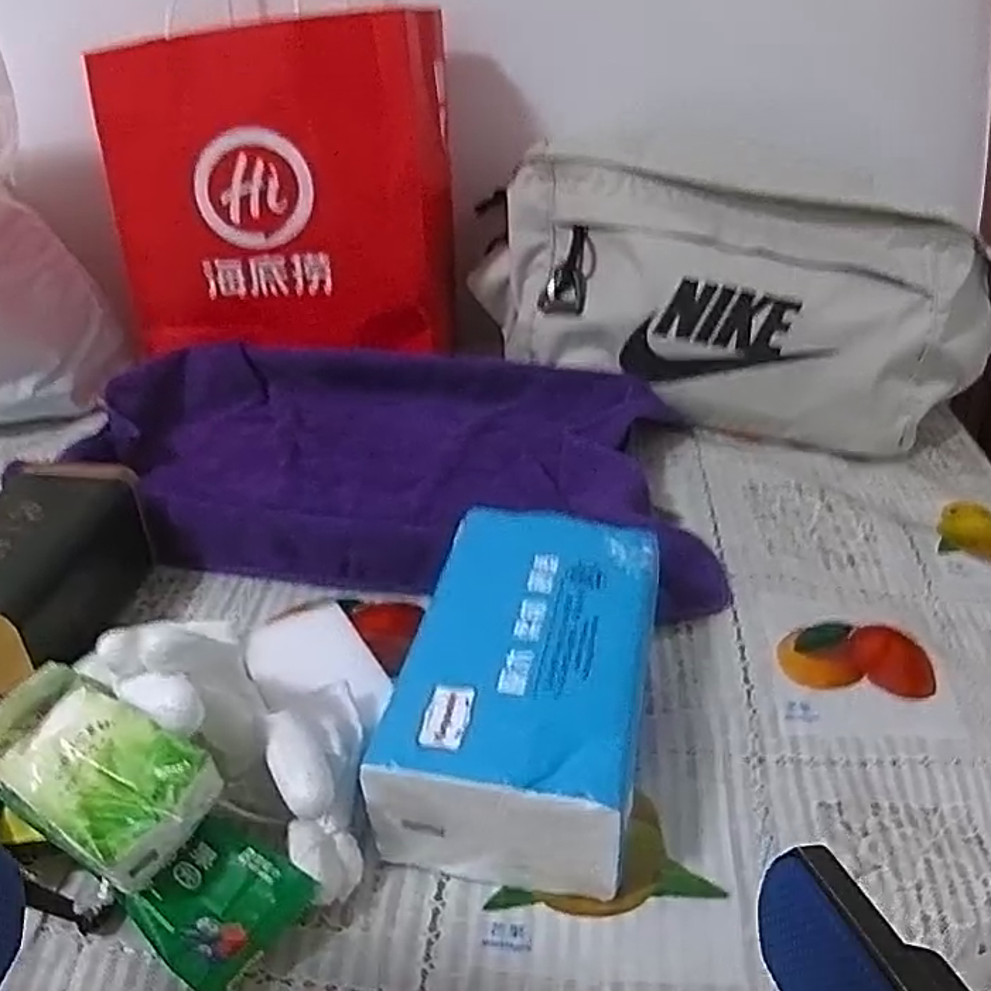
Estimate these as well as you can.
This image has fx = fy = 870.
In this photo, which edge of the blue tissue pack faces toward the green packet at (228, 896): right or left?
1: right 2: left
2
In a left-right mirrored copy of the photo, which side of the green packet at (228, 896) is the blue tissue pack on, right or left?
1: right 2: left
2
